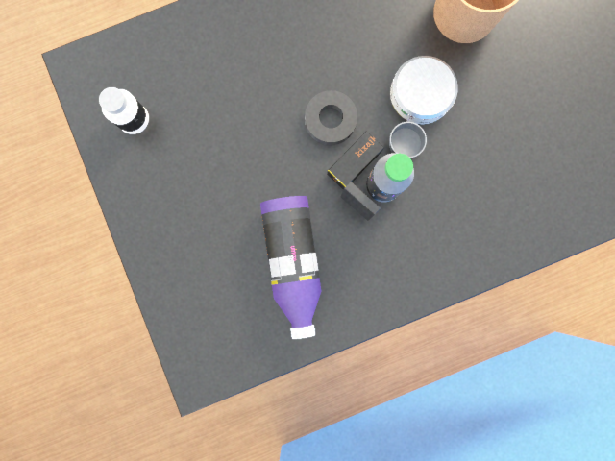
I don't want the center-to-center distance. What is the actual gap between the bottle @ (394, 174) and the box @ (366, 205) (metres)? 0.016
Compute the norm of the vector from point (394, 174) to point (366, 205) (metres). 0.065
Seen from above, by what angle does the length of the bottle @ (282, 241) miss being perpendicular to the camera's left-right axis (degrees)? 9
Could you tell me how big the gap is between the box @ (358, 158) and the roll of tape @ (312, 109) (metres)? 0.013
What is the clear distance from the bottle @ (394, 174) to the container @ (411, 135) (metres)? 0.014
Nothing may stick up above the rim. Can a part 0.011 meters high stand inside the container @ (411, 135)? yes
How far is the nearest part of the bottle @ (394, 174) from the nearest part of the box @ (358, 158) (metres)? 0.009
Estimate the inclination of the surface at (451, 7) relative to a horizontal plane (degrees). 87
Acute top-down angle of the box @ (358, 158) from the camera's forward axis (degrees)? 44
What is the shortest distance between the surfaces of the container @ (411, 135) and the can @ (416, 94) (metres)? 0.006
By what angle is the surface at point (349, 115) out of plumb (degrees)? 90
